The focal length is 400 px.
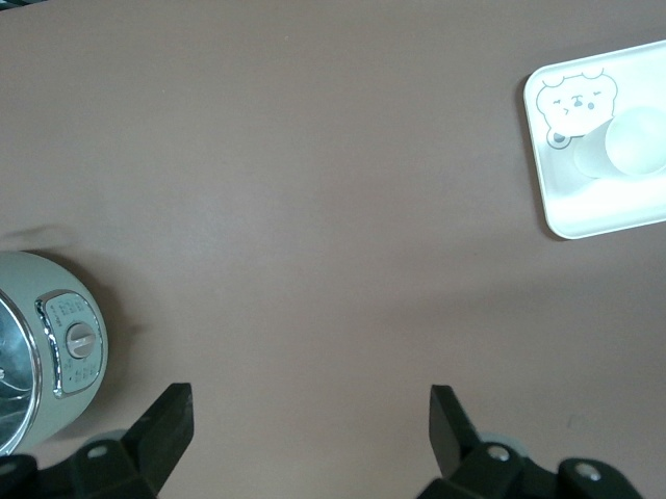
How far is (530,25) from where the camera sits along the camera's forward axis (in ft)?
1.68

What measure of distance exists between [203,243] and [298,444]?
30.1cm

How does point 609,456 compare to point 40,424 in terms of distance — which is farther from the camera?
point 609,456

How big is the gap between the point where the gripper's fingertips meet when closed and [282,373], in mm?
396

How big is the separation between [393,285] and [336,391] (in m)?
0.16

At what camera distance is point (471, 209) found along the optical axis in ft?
1.72

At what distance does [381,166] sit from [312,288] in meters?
0.18

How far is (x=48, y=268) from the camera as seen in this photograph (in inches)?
19.40

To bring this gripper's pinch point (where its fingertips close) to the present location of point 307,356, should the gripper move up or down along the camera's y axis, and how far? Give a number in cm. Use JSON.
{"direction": "down", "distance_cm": 7.5}

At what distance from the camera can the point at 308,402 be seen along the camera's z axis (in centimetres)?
54.4

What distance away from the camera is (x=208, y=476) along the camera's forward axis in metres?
0.55

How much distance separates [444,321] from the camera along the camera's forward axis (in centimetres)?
53.3

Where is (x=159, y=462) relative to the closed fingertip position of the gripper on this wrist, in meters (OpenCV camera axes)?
(-0.045, 0.003, -0.040)

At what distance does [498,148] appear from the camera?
0.52 m

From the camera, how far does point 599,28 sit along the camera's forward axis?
508mm

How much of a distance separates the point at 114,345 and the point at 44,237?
17.6 cm

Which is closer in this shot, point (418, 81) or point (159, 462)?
point (159, 462)

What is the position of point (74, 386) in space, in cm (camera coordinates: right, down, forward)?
(-29.9, 15.1, 45.6)

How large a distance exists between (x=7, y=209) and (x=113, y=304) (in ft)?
0.63

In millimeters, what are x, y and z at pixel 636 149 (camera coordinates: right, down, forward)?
(329, -115, 438)

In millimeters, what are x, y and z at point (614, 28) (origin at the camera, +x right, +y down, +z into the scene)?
(352, -286, 507)

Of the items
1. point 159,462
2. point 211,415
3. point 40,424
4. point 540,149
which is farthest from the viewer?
point 211,415

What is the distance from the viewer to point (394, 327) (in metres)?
0.54

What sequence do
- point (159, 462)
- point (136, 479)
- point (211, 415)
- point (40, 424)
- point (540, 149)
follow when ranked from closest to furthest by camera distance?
point (136, 479), point (159, 462), point (40, 424), point (540, 149), point (211, 415)

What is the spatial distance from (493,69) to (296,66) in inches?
10.03

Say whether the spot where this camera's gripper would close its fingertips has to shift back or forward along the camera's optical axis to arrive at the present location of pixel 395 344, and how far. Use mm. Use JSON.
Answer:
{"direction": "forward", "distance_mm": 372}

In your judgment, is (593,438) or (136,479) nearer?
(136,479)
